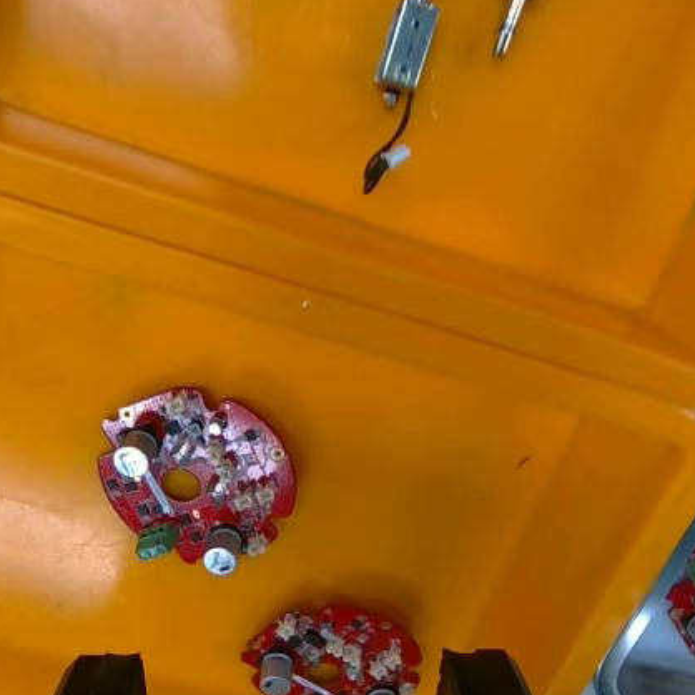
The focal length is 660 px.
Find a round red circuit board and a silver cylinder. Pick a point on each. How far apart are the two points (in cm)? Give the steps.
Round red circuit board: pixel (353, 652), depth ≈ 33.3 cm
Silver cylinder: pixel (275, 674), depth ≈ 32.9 cm
Gap across the image ≈ 4.1 cm
Depth gap = 33.3 - 32.9 = 0.4 cm
Straight-line distance = √(gap across the image² + depth gap²) = √(4.1² + 0.4²) = 4.1 cm
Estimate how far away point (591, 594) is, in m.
0.28
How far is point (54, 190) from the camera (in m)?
0.20
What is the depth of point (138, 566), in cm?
32.7
